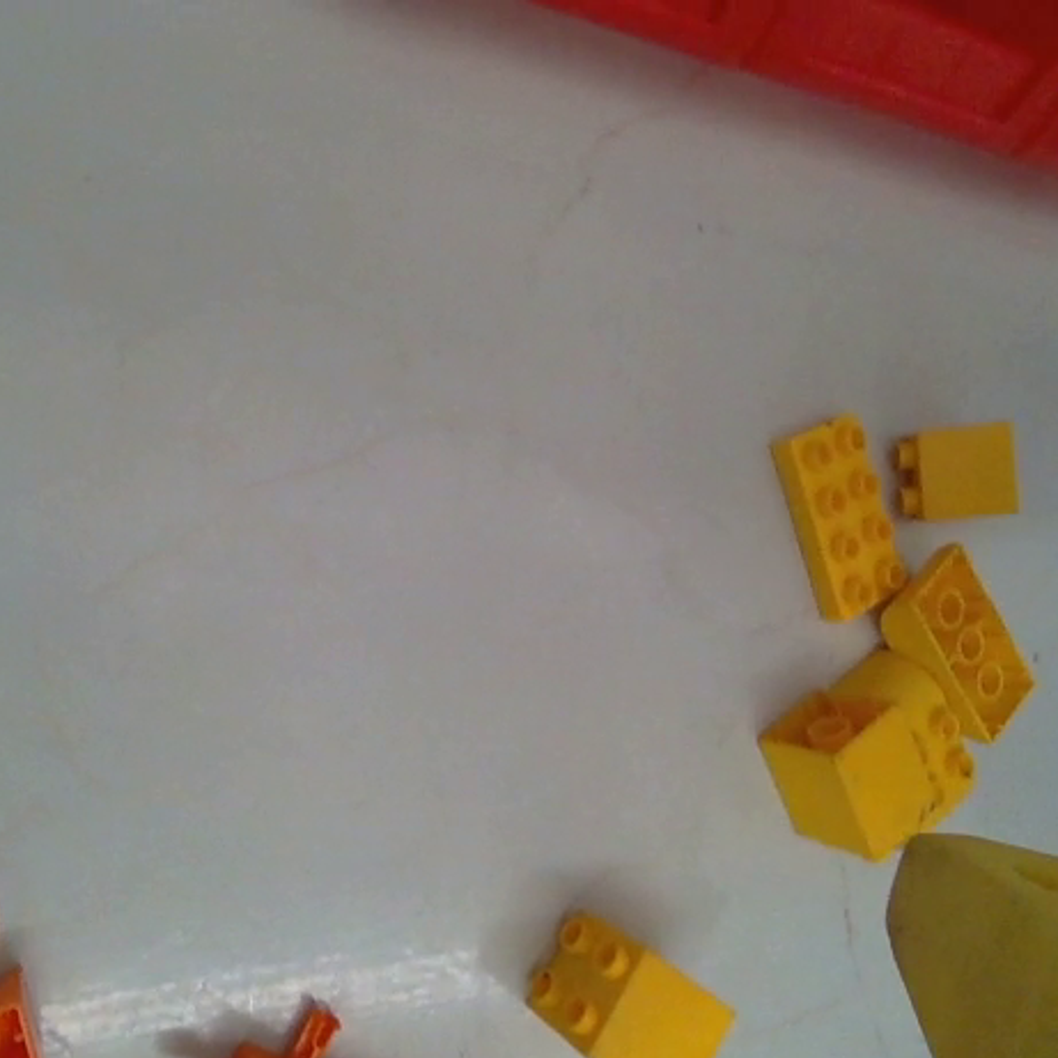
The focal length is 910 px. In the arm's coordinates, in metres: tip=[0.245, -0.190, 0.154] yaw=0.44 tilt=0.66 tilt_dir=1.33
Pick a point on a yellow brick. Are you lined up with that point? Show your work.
Yellow brick: pixel (831, 487)
Going straight down, the gripper lands at: (185, 721)
Offset right in the picture ≈ 0.201 m
Offset up in the picture ≈ 0.063 m
Picture right, in the arm's axes = (cos(yaw), sin(yaw)) = (cos(0.44), sin(0.44)) = (0.905, 0.426)
Picture up, in the arm's axes = (-sin(yaw), cos(yaw)) = (-0.426, 0.905)
Move = offset right × picture right + offset up × picture up = 0.201 × (0.905, 0.426) + 0.063 × (-0.426, 0.905) = (0.155, 0.143) m
New position = tip + move = (0.245, -0.190) + (0.155, 0.143) = (0.400, -0.047) m
Distance to move = √(0.155² + 0.143²) = 0.211 m
Lined up (within 0.02 m)? 0.211 ≥ 0.02, so no
